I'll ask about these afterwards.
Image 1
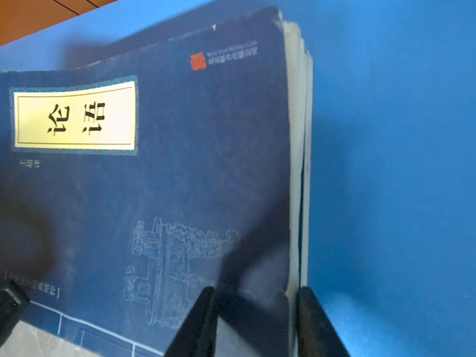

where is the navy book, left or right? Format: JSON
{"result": "left"}
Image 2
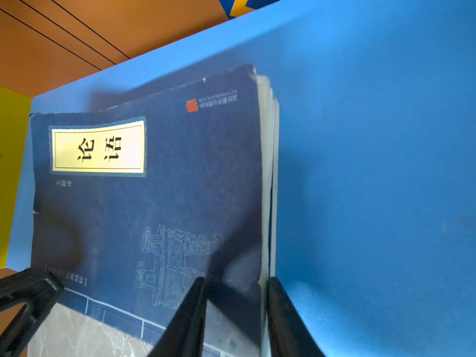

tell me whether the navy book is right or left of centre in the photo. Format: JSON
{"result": "left"}
